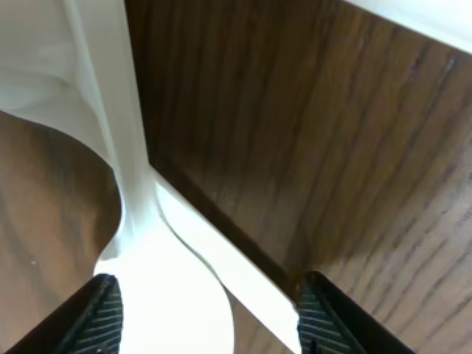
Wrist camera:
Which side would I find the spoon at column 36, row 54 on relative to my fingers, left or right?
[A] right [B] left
[B]
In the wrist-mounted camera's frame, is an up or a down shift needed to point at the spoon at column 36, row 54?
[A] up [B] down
[A]
